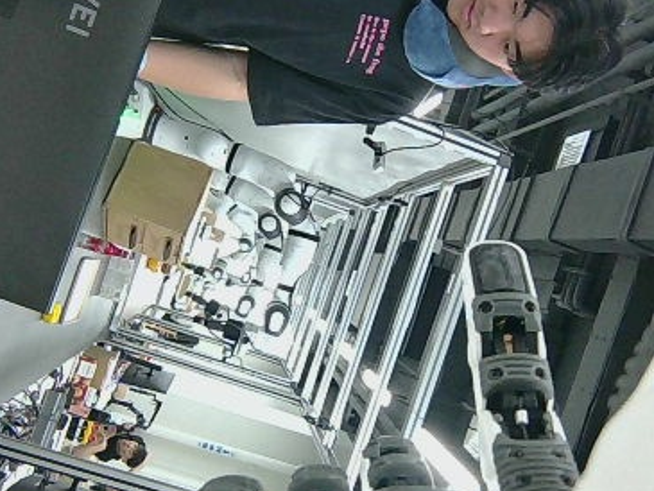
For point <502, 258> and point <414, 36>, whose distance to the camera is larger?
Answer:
point <414, 36>
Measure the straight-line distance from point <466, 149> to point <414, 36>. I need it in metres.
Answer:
0.981
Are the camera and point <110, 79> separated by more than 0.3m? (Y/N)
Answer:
Y
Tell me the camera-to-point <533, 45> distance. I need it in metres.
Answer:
1.172
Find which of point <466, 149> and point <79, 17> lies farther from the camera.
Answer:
point <466, 149>
